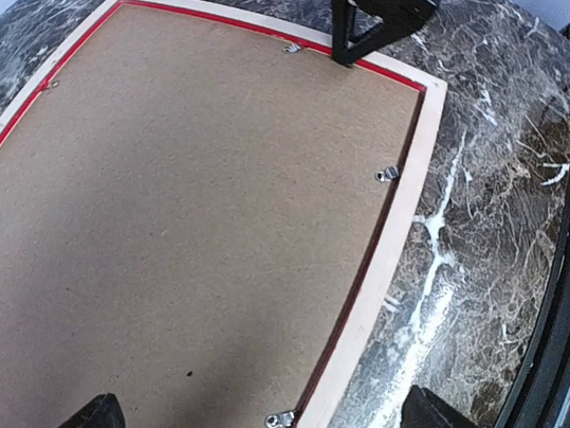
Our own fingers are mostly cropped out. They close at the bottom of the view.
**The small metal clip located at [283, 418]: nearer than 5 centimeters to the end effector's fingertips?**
No

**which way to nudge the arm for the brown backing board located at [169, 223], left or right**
left

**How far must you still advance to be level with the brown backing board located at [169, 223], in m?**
0.152

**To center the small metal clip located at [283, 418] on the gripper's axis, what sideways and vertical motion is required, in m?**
right: 0.014; down: 0.093

